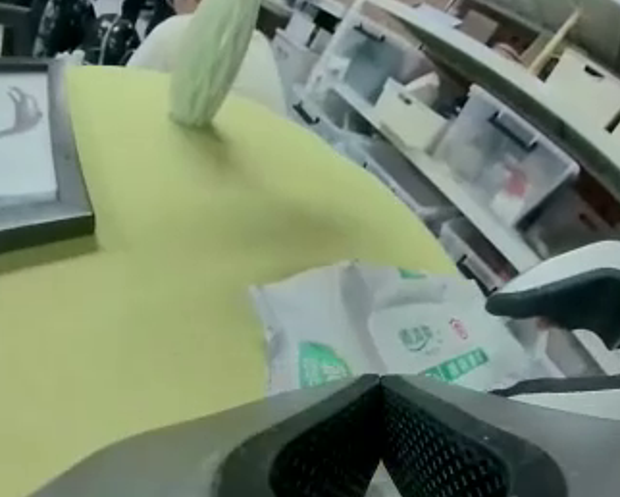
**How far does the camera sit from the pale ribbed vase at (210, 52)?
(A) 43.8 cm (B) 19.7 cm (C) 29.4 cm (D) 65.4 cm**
B

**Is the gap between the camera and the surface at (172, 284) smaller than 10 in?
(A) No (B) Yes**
B

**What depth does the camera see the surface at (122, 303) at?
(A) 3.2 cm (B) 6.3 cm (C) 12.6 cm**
C

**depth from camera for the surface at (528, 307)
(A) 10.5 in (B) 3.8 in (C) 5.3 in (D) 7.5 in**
C

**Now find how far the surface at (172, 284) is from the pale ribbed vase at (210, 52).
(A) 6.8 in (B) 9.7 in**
A

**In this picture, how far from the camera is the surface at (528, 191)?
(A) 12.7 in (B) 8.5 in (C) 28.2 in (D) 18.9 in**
C

